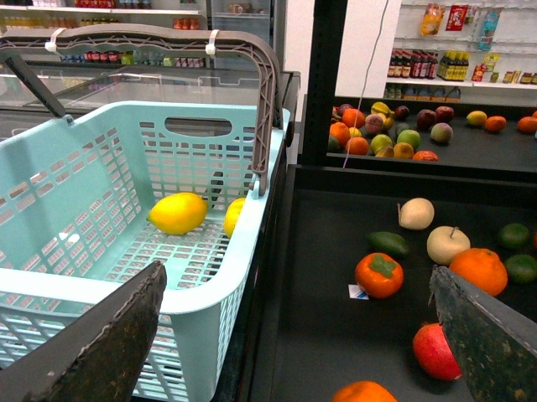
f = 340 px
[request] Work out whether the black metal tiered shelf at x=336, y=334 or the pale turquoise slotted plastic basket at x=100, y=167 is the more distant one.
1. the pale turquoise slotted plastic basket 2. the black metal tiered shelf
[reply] 2
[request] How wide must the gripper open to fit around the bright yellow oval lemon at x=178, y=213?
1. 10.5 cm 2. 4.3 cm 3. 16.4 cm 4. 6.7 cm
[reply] 4
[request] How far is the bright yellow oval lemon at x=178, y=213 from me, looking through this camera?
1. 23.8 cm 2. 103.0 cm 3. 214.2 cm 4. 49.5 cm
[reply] 4
